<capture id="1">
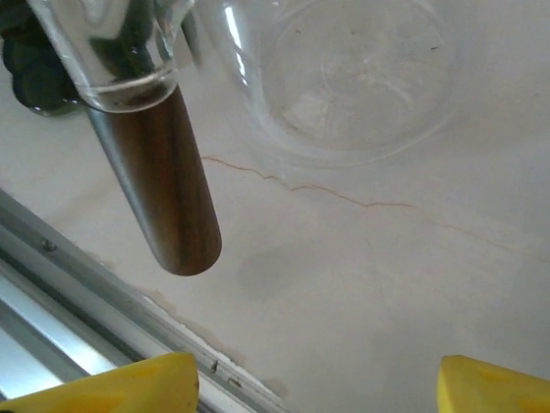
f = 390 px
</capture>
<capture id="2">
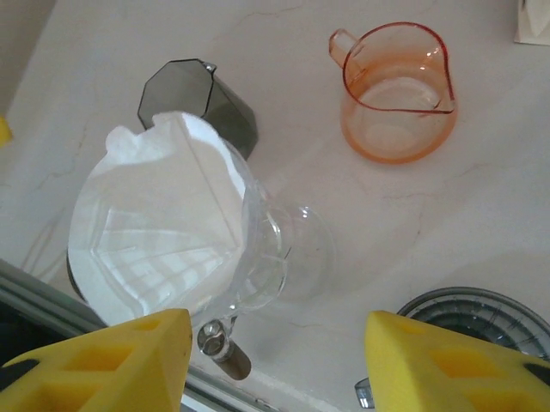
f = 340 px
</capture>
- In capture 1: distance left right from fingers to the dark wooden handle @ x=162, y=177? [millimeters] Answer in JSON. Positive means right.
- {"right_mm": -36}
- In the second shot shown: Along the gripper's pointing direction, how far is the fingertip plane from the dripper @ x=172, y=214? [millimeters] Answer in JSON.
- {"estimate_mm": 101}
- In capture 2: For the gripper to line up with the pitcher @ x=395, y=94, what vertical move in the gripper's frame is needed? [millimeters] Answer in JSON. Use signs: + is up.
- {"up_mm": 21}
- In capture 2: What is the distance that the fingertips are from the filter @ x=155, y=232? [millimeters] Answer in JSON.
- {"estimate_mm": 124}
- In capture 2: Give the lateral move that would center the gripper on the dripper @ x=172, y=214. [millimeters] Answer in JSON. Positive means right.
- {"right_mm": -60}
